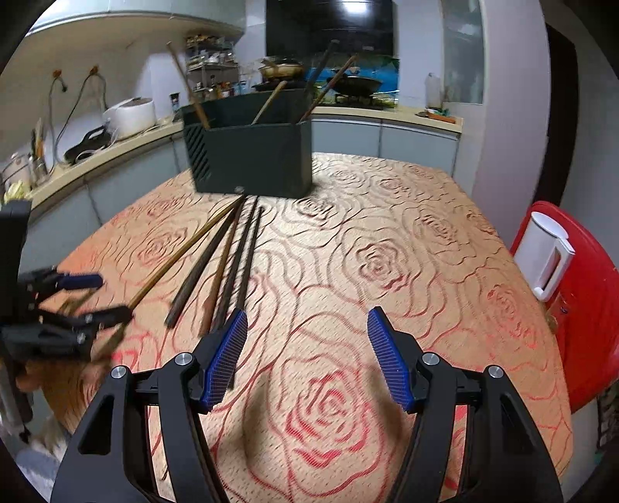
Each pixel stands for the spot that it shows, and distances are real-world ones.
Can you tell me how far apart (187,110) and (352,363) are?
1.339ft

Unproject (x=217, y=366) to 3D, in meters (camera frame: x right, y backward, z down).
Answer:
(-0.033, -0.075, 0.041)

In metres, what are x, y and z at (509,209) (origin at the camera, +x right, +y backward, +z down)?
(0.829, -0.704, -0.183)

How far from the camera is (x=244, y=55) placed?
1287 millimetres

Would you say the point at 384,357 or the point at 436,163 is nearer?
the point at 384,357

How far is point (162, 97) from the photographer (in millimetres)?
968

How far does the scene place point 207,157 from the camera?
342 mm

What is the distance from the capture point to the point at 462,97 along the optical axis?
2.567 ft

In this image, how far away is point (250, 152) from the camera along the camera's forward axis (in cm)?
31.8

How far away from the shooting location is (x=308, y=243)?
25.6 centimetres

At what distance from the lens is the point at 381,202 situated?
0.338 meters

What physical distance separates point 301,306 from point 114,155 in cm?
81.7

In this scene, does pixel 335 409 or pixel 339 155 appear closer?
pixel 335 409

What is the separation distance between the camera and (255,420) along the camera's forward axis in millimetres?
113

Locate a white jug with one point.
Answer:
(548, 254)

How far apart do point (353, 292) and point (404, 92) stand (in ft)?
5.289

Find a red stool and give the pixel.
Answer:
[592, 310]

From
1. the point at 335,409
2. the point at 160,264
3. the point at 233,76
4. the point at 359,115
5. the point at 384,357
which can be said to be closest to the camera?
the point at 384,357

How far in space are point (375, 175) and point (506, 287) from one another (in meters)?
0.326
